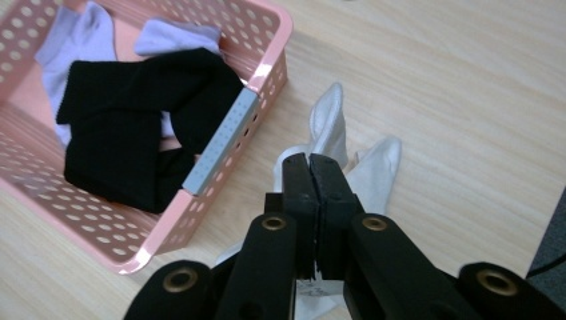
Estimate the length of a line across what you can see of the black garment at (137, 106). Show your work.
True size ≈ 14.5 cm
Edge pixels: (86, 190), (171, 53)
Apparent size = √((171 - 86)² + (190 - 53)²) = 161 px
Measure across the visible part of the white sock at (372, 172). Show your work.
True size ≈ 3.6 cm
Edge pixels: (354, 167), (394, 178)
Apparent size = √((394 - 354)² + (178 - 167)²) = 41 px
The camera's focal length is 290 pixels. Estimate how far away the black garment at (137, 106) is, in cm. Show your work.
Distance from the camera = focal length × true size / apparent size = 290 × 14.5 / 161 = 26.1 cm
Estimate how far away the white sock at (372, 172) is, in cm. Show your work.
Distance from the camera = focal length × true size / apparent size = 290 × 3.6 / 41 = 25.5 cm
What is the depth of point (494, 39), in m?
0.268
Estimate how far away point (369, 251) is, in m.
0.061
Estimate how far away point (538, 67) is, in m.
0.257
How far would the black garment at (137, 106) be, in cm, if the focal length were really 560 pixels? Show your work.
Distance from the camera = focal length × true size / apparent size = 560 × 14.5 / 161 = 50.4 cm
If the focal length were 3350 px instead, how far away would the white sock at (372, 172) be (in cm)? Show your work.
Distance from the camera = focal length × true size / apparent size = 3350 × 3.6 / 41 = 294.1 cm
